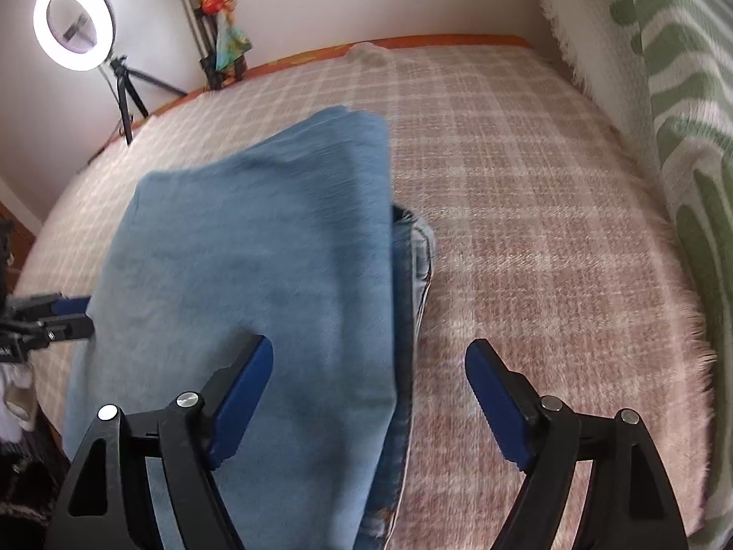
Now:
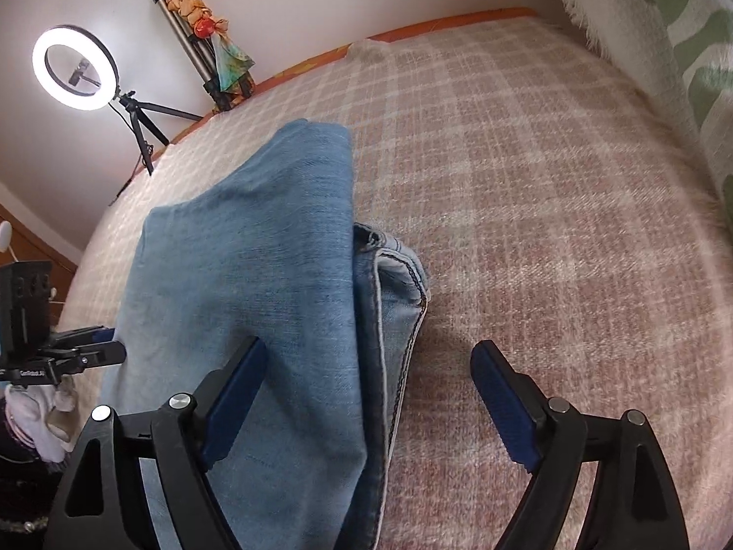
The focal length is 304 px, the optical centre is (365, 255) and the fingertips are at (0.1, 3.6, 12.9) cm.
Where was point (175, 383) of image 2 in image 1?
[175, 345]
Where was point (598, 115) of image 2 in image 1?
[575, 143]
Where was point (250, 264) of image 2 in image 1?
[282, 227]
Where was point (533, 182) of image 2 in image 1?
[517, 191]
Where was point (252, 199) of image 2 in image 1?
[286, 169]
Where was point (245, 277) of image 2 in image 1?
[276, 239]
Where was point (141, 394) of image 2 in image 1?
[129, 359]
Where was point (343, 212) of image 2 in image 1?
[386, 189]
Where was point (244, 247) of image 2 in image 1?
[275, 211]
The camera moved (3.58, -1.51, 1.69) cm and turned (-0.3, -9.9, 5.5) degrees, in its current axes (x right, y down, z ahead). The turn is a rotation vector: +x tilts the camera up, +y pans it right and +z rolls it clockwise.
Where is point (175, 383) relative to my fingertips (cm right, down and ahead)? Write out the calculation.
Match in image 1: (175, 345)
Lens distortion: too large to triangulate
Depth by eye ≈ 13.7 cm
Right of the camera ≈ -10.8 cm
Down from the camera ≈ 7.3 cm
Offset = (right, down, depth) − fingertips = (-10.8, 7.3, 13.7) − (0.1, 3.6, 12.9) = (-10.9, 3.7, 0.8) cm
Would closing now pinch that exact spot? no
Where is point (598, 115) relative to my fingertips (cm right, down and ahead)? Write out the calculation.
Match in image 1: (575, 143)
Lens distortion: too large to triangulate
Depth by eye ≈ 15.1 cm
Right of the camera ≈ 16.6 cm
Down from the camera ≈ -10.0 cm
Offset = (right, down, depth) − fingertips = (16.6, -10.0, 15.1) − (0.1, 3.6, 12.9) = (16.5, -13.6, 2.2) cm
Would closing now pinch that exact spot? no
